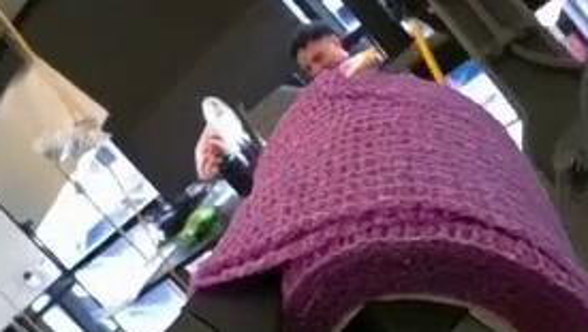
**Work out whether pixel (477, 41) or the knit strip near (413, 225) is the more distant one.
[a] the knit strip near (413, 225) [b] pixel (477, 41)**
b

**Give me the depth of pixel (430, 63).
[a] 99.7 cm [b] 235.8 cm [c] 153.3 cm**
a

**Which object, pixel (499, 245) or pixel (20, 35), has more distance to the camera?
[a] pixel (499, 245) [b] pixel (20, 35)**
b

